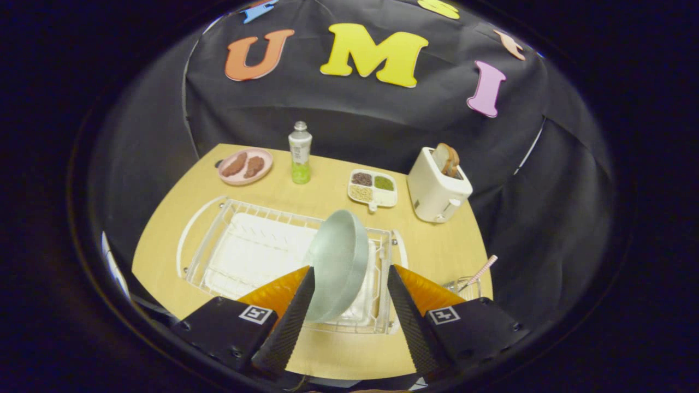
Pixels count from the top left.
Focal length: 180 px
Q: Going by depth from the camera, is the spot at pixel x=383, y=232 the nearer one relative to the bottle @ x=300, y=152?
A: yes
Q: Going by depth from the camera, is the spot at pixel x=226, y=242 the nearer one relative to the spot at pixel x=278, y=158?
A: yes
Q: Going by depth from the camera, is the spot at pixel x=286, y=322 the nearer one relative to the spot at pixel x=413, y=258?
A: yes
